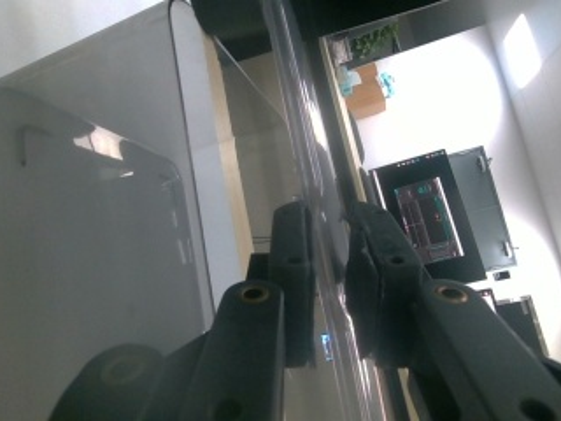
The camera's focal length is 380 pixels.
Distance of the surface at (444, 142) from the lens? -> 390.7cm
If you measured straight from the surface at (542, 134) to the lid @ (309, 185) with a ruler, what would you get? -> 425.7cm
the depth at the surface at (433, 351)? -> 6.1cm
